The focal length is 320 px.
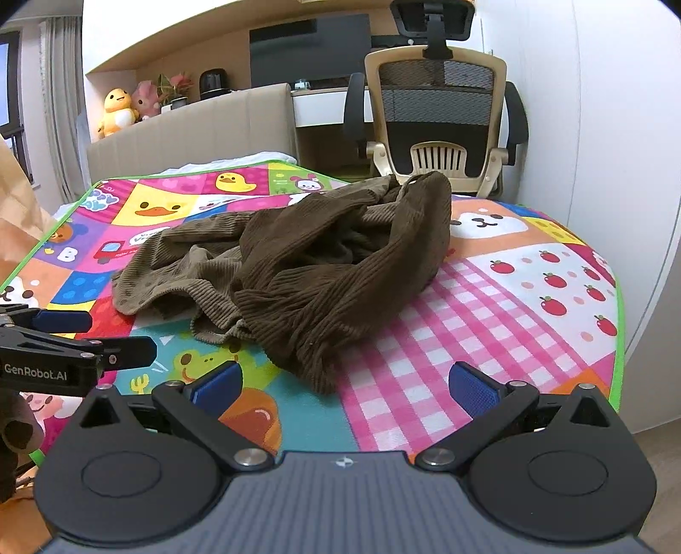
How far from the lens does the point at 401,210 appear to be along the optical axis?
0.865 feet

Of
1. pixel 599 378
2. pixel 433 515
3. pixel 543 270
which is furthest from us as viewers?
pixel 543 270

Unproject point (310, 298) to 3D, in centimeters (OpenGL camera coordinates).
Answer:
(-2.2, -0.4, -19.8)

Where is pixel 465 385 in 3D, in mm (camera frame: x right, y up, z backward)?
(45, -35, -110)

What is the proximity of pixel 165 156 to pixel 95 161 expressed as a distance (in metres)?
0.64

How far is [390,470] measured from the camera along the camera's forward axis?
5.3cm

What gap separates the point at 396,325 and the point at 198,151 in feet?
4.90

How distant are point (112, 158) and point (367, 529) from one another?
2.08 metres

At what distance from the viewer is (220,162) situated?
1272 mm

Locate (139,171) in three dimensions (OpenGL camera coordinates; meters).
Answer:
(-1.138, 0.661, -1.386)

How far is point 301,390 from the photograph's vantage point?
0.636 ft

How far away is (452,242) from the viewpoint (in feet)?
1.18

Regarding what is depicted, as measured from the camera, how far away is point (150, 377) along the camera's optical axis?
9.50 inches

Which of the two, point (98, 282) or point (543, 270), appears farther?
point (98, 282)

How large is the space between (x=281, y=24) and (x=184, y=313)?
181.2 centimetres

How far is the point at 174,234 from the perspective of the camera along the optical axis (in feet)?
1.16

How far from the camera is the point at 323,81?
1.44m

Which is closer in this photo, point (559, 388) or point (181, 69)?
point (559, 388)

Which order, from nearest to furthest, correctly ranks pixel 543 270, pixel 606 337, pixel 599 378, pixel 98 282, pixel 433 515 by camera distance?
pixel 433 515 → pixel 599 378 → pixel 606 337 → pixel 543 270 → pixel 98 282

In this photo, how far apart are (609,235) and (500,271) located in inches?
16.33

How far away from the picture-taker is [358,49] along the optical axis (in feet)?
4.39

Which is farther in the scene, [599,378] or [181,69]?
[181,69]

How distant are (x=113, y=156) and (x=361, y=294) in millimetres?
1963
